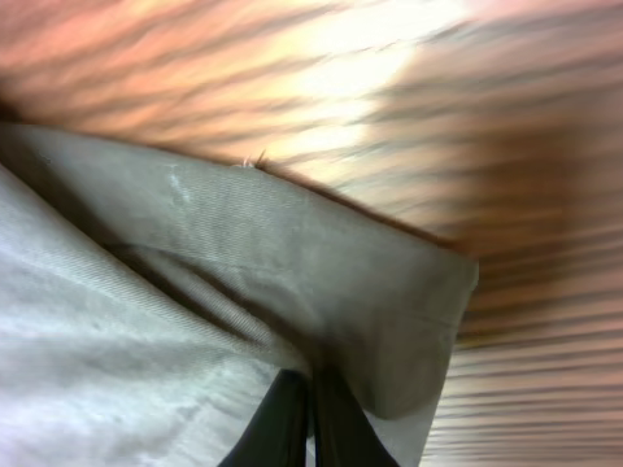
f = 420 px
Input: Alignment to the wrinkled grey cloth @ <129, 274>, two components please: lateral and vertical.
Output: left 5.0 centimeters and up 1.1 centimeters
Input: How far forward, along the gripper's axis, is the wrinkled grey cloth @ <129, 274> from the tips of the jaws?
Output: 3.0 centimeters
